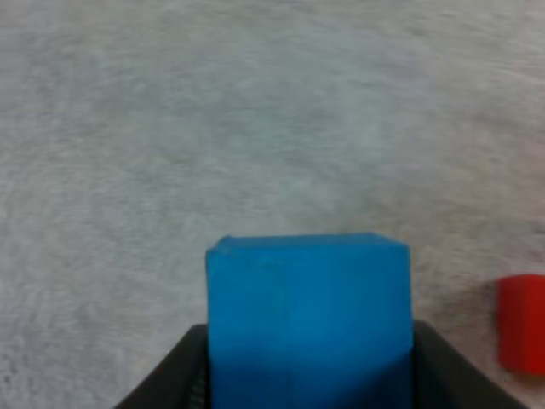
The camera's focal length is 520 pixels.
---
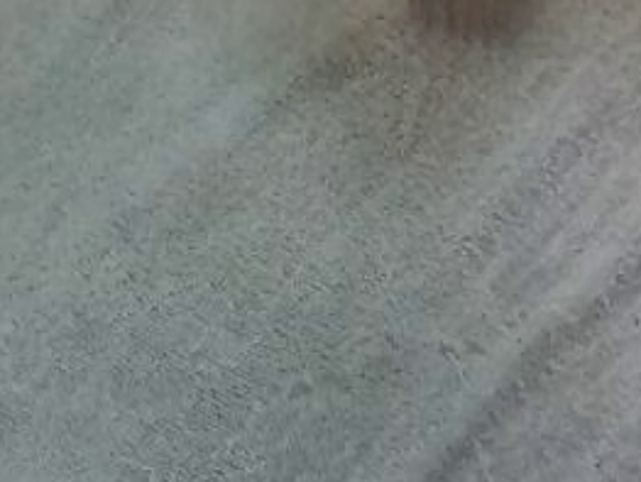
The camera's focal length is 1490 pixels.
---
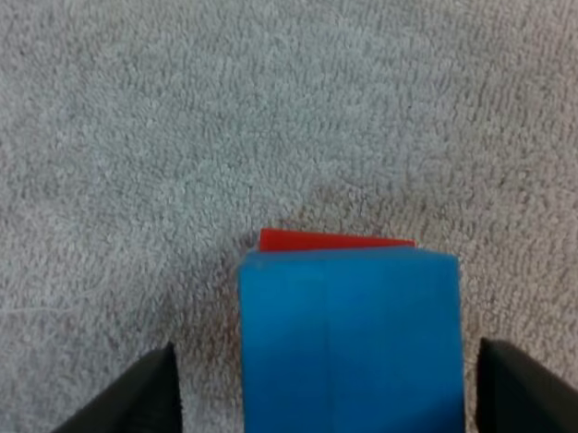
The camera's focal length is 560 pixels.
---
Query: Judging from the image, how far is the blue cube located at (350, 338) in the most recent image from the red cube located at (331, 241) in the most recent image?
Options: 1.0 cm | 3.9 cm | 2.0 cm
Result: 3.9 cm
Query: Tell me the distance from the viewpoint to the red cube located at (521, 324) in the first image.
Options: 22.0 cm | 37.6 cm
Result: 22.0 cm
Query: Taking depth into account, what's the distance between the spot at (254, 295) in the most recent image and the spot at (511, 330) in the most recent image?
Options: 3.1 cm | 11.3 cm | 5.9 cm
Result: 11.3 cm
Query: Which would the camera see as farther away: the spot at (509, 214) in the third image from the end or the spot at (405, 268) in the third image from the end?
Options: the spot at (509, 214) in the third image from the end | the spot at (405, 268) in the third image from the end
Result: the spot at (509, 214) in the third image from the end
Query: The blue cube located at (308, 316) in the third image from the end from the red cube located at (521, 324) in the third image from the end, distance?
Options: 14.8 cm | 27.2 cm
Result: 14.8 cm
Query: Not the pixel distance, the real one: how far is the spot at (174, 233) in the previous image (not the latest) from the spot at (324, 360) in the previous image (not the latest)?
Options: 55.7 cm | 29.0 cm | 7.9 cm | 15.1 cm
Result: 7.9 cm
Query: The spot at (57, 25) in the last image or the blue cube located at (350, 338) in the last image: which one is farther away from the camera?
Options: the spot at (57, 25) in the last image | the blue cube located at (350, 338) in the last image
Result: the spot at (57, 25) in the last image
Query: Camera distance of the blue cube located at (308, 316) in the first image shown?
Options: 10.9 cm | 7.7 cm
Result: 10.9 cm
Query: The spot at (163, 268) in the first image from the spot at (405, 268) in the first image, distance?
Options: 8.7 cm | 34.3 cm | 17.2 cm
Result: 17.2 cm
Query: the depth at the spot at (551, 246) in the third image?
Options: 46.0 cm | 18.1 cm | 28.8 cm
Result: 18.1 cm
